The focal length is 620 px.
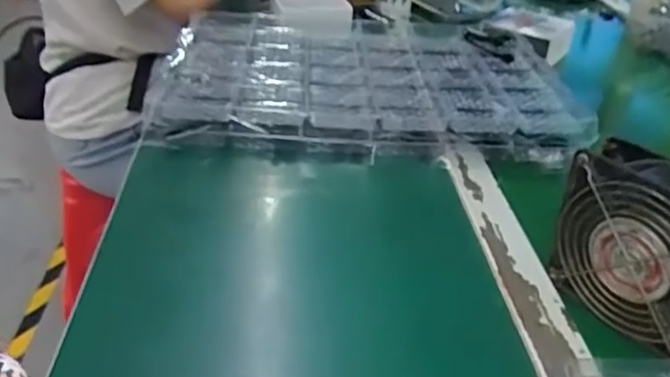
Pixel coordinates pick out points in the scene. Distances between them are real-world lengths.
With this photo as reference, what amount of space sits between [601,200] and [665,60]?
717mm

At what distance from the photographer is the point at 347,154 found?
24.06 inches

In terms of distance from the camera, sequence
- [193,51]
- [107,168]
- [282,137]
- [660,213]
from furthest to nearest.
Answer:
[107,168] > [193,51] > [282,137] > [660,213]

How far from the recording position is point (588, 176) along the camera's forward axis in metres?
0.43

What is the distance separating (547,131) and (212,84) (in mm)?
357

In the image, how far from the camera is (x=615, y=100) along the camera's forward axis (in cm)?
114.0

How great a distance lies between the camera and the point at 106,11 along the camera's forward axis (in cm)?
95.2

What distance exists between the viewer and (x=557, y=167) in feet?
2.01

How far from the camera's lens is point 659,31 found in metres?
1.02

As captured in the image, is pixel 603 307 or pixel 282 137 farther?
pixel 282 137

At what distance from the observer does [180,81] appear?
67.4 cm

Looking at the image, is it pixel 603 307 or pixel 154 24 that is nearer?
pixel 603 307

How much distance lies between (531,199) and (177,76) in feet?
1.30

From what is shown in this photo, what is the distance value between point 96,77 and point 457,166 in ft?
2.29

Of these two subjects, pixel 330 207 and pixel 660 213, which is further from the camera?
pixel 330 207

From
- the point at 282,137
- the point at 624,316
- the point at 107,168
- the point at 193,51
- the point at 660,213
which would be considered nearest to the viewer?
the point at 660,213

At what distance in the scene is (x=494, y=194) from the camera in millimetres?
572

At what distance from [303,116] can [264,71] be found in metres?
0.13

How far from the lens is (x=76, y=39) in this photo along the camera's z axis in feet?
3.35

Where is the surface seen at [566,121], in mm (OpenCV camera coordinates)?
(234, -67, 630)

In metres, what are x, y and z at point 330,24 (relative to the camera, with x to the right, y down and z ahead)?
(-0.006, -0.229, 0.868)

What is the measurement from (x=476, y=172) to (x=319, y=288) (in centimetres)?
19.5

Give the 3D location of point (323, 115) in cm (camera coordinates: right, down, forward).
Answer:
(-1.2, -7.3, 62.4)
